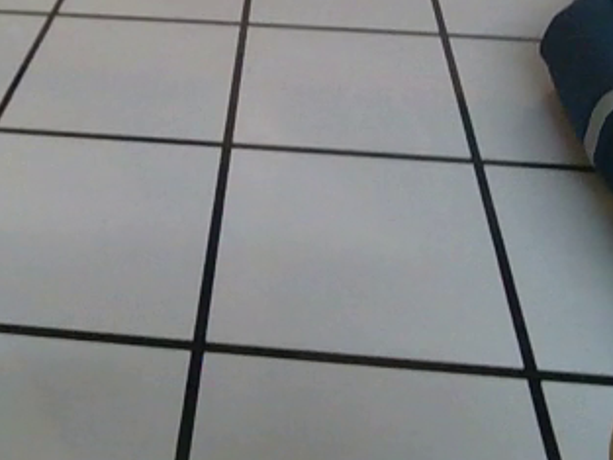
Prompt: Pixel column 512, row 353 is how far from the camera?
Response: ~25.0 centimeters

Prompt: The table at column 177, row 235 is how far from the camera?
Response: ~27.3 centimeters

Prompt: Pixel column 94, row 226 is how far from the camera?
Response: ~27.3 centimeters

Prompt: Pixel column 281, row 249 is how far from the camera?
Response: ~27.3 centimeters

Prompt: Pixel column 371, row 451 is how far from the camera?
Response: ~22.1 centimeters

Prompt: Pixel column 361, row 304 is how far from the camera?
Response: ~25.9 centimeters

